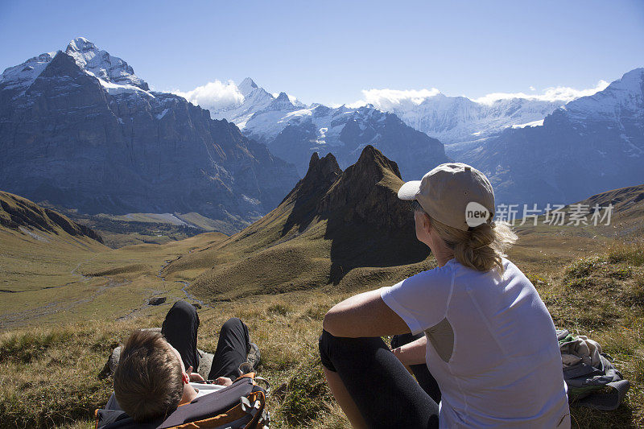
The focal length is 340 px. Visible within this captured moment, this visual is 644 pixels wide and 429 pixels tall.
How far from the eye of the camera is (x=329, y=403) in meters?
4.86

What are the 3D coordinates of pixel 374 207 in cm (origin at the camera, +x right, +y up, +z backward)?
(1171, 161, -7538)

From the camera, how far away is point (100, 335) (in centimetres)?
885

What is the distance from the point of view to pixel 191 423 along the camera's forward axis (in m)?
2.76

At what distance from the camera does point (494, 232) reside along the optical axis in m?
2.65

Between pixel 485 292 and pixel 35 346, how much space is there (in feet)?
35.4

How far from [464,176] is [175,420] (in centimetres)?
306

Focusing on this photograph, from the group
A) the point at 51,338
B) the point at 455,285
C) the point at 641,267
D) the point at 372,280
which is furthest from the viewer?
the point at 372,280

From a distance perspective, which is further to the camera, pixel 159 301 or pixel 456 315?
pixel 159 301

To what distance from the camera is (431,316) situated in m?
2.37

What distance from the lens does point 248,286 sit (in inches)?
2734

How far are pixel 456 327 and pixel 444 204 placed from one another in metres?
0.91

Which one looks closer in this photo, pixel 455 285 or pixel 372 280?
pixel 455 285

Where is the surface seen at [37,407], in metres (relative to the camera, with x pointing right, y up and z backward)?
(-4.90, -3.32, -5.84)

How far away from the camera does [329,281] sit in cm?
6172

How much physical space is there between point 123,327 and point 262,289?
5697 cm

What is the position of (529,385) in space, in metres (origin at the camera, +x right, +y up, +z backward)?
(1.38, -1.14, -2.26)

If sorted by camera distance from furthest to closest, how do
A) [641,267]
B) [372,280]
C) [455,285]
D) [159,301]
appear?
1. [159,301]
2. [372,280]
3. [641,267]
4. [455,285]

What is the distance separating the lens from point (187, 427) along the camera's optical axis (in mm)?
2729

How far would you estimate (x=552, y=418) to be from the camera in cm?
239

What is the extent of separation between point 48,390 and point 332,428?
5420mm

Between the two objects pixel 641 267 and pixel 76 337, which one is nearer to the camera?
pixel 641 267

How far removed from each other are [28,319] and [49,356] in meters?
93.3
